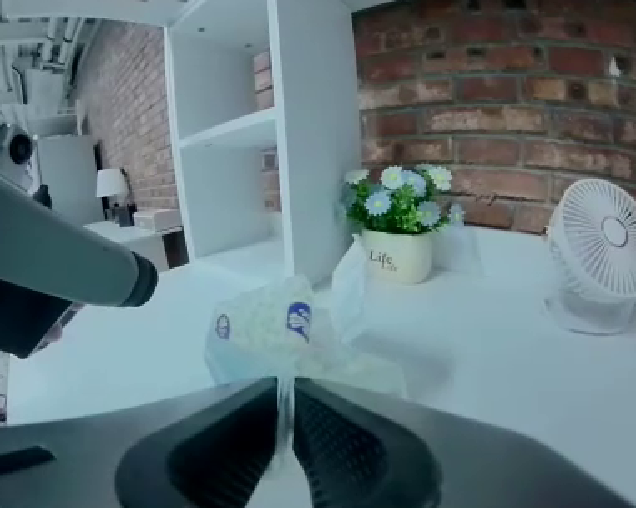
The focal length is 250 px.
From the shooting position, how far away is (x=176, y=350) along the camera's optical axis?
0.845 feet

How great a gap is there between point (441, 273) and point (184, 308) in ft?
1.398

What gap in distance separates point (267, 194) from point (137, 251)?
2.090 ft

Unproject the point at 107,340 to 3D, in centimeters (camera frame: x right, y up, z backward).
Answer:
(-28.3, -11.8, -26.3)

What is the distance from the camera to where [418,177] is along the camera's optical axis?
1.079 feet

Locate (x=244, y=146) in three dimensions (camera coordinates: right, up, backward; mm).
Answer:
(-162, 246, -530)

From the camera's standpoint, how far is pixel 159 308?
1.119 ft

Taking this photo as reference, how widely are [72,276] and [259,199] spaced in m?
0.582

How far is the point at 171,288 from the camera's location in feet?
1.321

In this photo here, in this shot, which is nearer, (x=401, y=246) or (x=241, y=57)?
(x=401, y=246)

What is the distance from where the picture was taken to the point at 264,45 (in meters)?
0.487

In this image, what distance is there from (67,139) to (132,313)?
2321 millimetres

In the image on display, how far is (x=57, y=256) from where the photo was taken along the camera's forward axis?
0.061 metres

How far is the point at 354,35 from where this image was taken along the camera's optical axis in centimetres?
46.7

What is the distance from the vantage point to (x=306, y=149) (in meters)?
0.329

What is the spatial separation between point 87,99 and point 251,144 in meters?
2.757

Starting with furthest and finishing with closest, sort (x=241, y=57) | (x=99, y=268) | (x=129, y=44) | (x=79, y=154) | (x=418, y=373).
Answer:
(x=79, y=154), (x=129, y=44), (x=241, y=57), (x=418, y=373), (x=99, y=268)

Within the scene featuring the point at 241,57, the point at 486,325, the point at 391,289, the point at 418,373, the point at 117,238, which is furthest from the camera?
the point at 117,238

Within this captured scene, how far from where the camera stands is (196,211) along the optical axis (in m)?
0.483

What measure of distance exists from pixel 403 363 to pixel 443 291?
0.172 meters

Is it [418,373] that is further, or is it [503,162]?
[503,162]

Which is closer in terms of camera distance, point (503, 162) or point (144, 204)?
point (503, 162)

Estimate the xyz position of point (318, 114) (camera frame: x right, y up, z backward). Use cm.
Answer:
(0.3, 20.1, -34.0)
